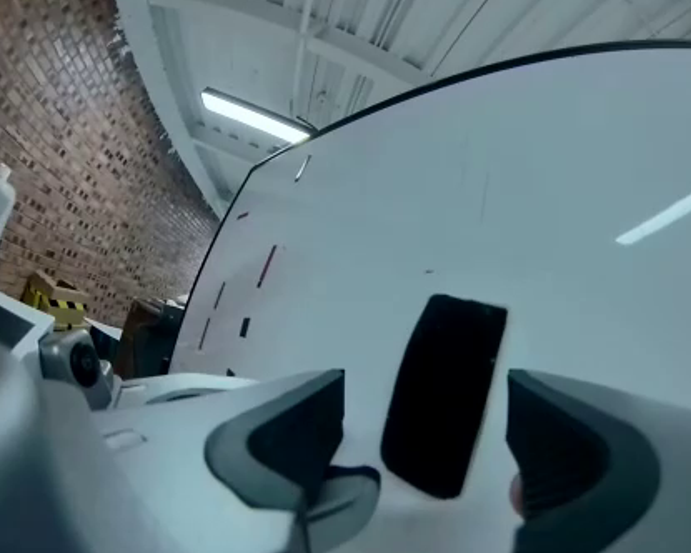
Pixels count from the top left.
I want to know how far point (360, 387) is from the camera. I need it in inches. 7.9 inches or so.
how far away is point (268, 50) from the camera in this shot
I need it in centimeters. Approximately 149.5 centimeters.
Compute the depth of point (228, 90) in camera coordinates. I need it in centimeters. It's about 202.8 centimeters away.
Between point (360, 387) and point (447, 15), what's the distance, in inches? About 66.5 inches, straight-line.
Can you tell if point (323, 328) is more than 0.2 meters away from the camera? yep
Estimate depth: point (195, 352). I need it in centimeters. Around 49.4 centimeters.
